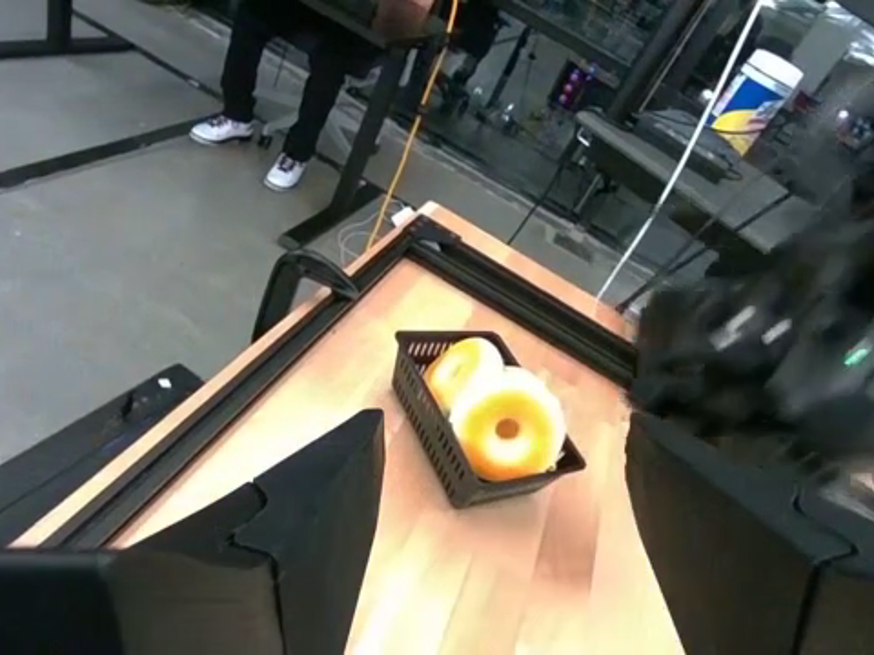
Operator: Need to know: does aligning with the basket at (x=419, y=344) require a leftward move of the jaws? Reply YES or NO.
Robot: YES
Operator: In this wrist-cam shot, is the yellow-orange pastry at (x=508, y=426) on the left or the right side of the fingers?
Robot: right
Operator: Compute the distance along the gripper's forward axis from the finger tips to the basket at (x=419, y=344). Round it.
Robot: 38 cm
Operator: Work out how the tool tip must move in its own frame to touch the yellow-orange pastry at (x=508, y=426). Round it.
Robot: 3 cm to the right / 16 cm down / 30 cm forward
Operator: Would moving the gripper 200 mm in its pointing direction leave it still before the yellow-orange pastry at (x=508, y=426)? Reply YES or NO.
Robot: YES
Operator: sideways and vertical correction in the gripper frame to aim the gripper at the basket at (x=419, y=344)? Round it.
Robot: 4 cm to the left / 13 cm down
